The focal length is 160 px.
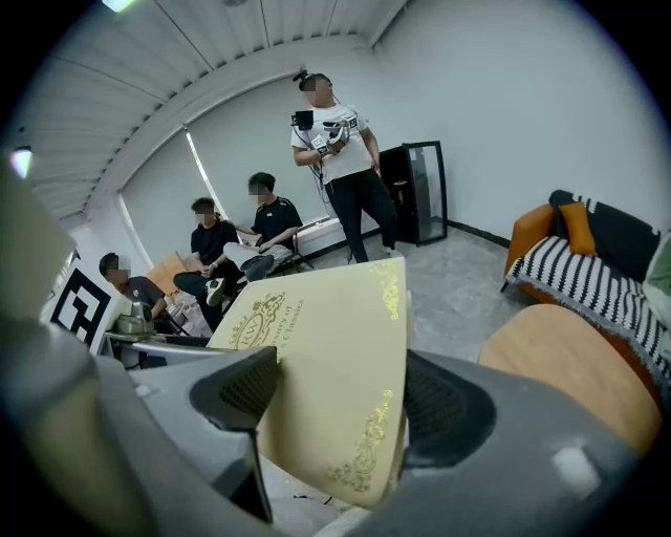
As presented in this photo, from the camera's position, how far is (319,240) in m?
2.142

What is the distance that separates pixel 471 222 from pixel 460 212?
0.590 ft

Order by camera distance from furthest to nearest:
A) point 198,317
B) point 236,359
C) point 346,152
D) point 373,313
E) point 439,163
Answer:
point 198,317
point 439,163
point 346,152
point 373,313
point 236,359

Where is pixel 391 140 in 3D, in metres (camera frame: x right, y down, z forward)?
(0.780, -1.791, 1.809)

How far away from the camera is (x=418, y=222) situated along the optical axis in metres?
1.486

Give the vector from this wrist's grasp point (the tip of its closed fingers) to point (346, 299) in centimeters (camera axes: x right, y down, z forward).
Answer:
(1.4, -3.1, 0.1)

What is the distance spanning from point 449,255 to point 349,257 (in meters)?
1.075

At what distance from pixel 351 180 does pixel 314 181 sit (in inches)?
48.35

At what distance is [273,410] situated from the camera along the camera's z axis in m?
0.072

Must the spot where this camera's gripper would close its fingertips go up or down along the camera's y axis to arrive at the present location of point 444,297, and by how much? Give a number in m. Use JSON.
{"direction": "down", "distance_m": 0.153}

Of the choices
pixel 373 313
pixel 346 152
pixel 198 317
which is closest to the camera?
pixel 373 313

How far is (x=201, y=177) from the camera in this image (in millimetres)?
1655

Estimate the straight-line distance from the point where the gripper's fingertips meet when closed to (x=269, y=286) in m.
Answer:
0.077

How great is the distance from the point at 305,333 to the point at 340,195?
1.170m

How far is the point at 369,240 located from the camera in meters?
2.125

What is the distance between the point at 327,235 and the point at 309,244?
0.275m

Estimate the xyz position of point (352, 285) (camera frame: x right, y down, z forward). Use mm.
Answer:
(12, 13, 112)

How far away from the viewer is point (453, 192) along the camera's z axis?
150.1 cm

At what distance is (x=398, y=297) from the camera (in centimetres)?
9.7

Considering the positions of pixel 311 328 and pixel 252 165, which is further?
pixel 252 165

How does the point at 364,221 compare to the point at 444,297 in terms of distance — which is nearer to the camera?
the point at 444,297

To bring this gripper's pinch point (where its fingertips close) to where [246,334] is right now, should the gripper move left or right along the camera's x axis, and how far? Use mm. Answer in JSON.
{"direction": "left", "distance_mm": 70}

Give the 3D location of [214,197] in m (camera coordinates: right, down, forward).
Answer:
(-1.726, -0.996, 1.830)

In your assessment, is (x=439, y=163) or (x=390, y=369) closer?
(x=390, y=369)

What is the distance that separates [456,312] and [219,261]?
188.8 centimetres

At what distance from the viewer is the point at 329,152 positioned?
824 millimetres

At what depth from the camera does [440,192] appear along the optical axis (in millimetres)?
1326
